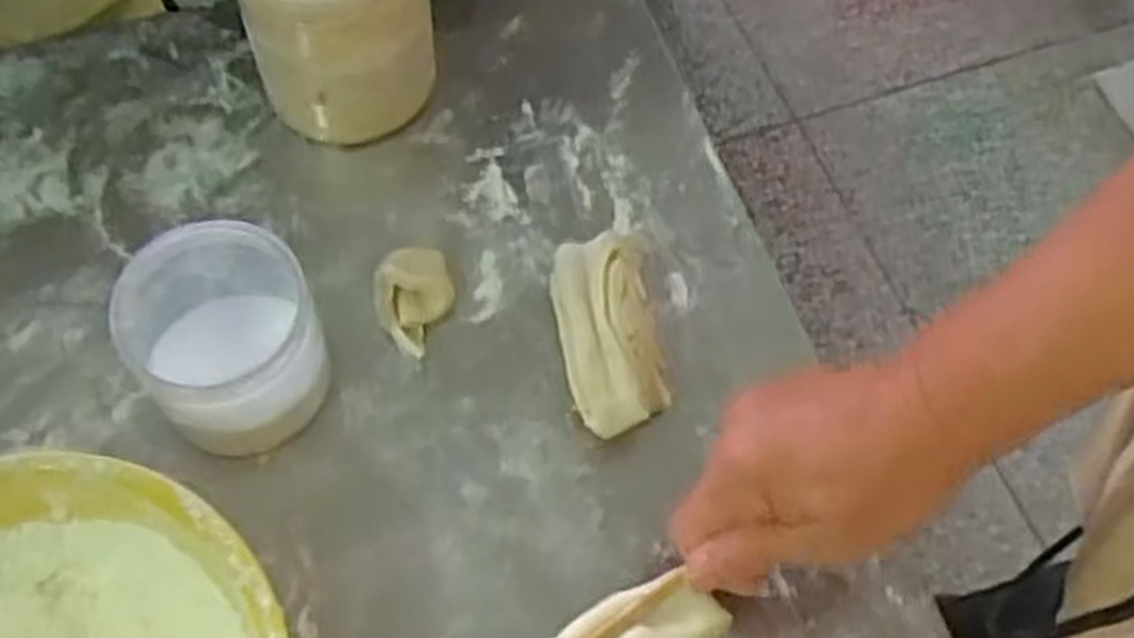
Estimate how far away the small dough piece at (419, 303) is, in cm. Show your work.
Opposite edges: (417, 247), (417, 360)
Real size: about 5.7 cm
Size in pixels = 360 - 247 = 113 px
Focal length: about 1110 px
Depth = focal length * real size / size in pixels = 1110 * 5.7 / 113 = 56.0 cm
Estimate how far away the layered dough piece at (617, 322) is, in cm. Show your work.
Opposite edges: (590, 239), (628, 431)
Real size: about 9.6 cm
Size in pixels = sqrt((628 - 590)^2 + (431 - 239)^2) = 196 px
Depth = focal length * real size / size in pixels = 1110 * 9.6 / 196 = 54.4 cm
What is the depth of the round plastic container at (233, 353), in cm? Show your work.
Opposite edges: (219, 220), (219, 455)
Real size: about 11.0 cm
Size in pixels = 455 - 220 = 235 px
Depth = focal length * real size / size in pixels = 1110 * 11.0 / 235 = 52.0 cm
